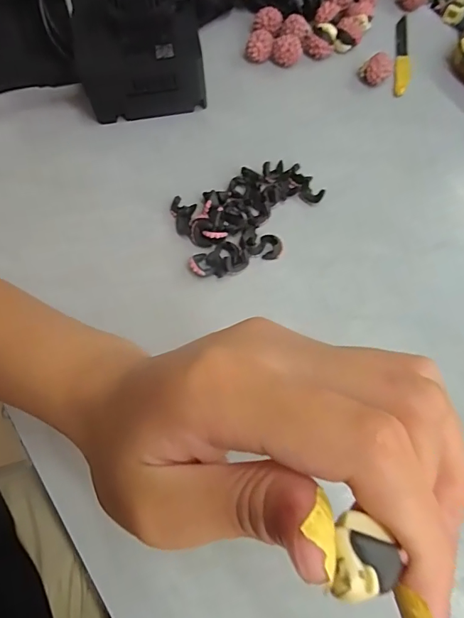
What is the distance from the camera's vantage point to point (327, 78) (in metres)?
0.31

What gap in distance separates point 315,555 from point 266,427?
2.6cm

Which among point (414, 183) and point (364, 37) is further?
point (364, 37)

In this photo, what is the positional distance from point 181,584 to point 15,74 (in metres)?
0.33

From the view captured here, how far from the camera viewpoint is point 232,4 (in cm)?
32.5

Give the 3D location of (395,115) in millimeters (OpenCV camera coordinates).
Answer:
(114, -135, 294)

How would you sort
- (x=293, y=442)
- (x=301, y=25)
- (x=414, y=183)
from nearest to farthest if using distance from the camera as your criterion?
(x=293, y=442) < (x=414, y=183) < (x=301, y=25)

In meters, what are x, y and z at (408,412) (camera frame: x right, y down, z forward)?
(0.039, 0.023, 0.095)

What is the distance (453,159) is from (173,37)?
196 mm

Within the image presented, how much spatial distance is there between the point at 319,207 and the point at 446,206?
81 mm

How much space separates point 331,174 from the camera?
27.5 cm

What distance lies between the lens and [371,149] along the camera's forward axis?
0.28 meters

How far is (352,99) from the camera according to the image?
30.3 centimetres

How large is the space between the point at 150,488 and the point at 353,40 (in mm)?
330

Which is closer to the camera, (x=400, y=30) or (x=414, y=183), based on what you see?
(x=414, y=183)

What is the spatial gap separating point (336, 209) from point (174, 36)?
0.482ft

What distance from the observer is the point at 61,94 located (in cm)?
30.5

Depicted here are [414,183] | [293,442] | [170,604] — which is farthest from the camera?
[414,183]

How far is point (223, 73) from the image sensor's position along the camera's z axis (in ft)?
1.02

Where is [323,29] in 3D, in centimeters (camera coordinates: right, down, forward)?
(6.6, -20.1, 30.1)

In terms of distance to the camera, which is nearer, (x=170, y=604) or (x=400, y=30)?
(x=170, y=604)

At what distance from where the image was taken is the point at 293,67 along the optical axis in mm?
311

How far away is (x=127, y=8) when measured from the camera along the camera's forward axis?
25.1 centimetres
